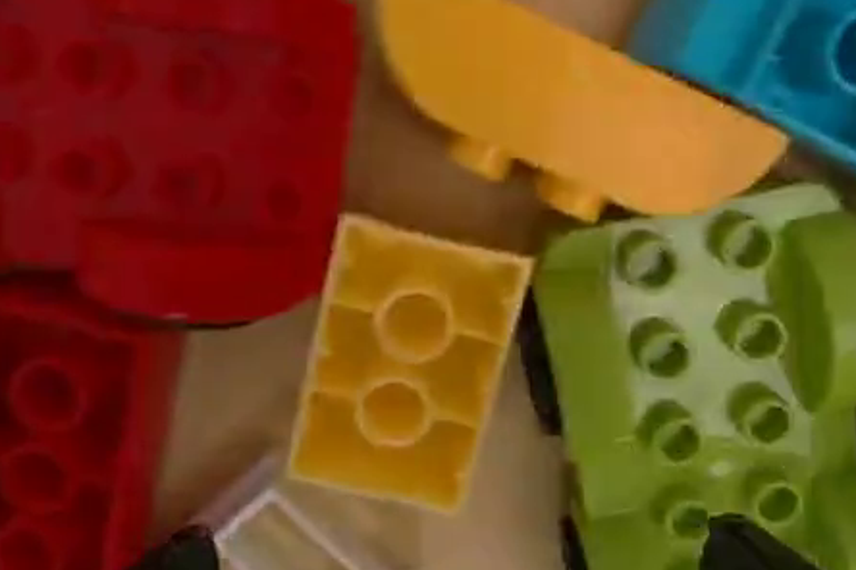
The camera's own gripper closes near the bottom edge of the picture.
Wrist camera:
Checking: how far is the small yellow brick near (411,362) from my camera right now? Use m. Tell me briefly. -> Maybe 0.127m.
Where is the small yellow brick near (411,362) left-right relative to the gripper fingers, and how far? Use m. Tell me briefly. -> From here, 0.009m to the left.
